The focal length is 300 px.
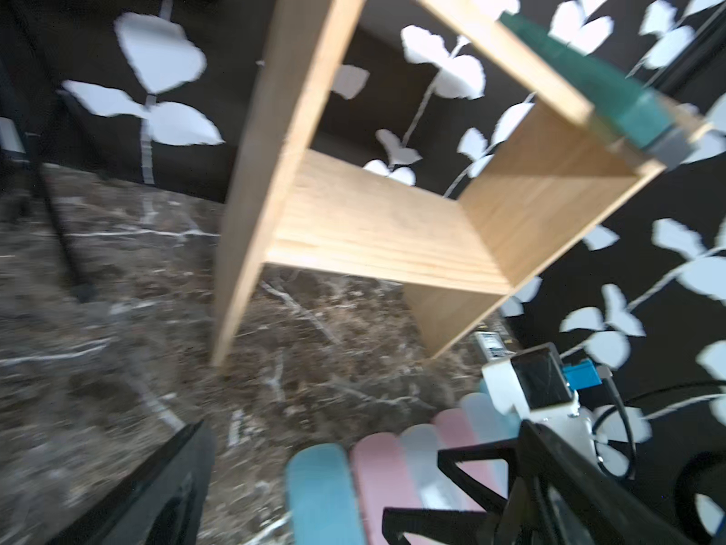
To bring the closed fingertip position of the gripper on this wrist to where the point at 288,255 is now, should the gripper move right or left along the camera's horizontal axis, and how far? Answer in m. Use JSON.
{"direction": "left", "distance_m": 0.072}

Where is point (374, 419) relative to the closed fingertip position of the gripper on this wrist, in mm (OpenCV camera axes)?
(15, 157, 365)

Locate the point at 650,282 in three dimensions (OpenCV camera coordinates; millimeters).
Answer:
(618, 20, 640)

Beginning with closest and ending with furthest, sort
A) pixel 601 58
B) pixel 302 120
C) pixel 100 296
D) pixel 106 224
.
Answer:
pixel 302 120, pixel 100 296, pixel 106 224, pixel 601 58

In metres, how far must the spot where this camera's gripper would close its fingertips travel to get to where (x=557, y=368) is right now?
0.131

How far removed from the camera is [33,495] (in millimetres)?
270

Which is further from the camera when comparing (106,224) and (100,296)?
(106,224)

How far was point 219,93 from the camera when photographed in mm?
481

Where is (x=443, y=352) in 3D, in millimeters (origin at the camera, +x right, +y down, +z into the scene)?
(152, 140, 576)

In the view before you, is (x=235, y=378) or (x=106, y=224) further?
(x=106, y=224)

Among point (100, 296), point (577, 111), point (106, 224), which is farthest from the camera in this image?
point (106, 224)

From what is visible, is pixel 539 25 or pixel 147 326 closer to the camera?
pixel 147 326

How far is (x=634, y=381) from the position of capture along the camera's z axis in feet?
2.123

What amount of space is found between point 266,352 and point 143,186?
343 mm

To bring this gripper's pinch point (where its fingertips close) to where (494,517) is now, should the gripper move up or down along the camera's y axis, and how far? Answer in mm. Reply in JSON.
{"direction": "down", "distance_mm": 66}

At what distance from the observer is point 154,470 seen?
0.250 feet

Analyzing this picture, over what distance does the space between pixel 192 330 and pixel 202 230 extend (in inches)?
7.12

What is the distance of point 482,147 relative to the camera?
26.71 inches

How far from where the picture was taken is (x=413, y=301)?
645 millimetres

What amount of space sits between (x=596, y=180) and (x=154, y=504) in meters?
0.484

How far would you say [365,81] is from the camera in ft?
1.712

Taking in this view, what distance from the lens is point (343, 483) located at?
15.13 inches

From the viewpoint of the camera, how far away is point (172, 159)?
0.534m

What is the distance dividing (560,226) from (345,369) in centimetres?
36.8

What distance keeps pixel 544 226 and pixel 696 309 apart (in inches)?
17.19

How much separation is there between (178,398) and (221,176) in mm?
377

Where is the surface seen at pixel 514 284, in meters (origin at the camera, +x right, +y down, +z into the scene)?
(0.231, 0.017, 0.459)
